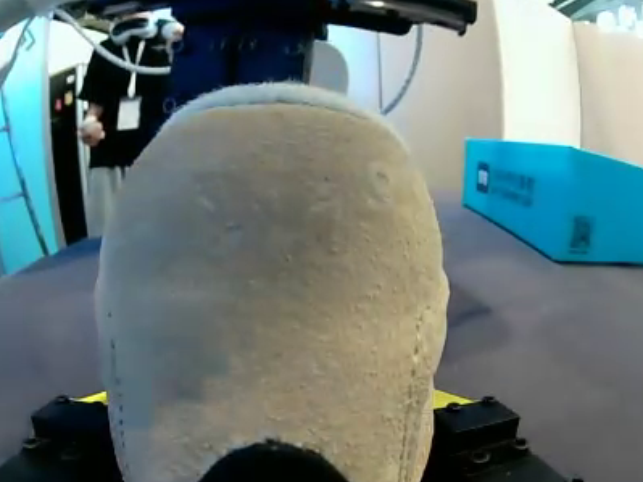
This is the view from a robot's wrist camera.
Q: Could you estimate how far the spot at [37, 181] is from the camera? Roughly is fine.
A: Around 177 cm.
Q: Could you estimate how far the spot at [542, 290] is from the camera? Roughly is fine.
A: Around 27 cm.
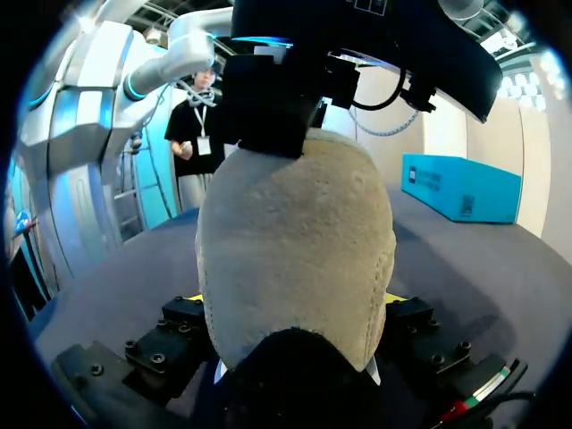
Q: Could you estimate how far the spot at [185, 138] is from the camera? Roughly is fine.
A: Around 93 cm.
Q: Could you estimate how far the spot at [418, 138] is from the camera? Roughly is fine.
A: Around 132 cm.
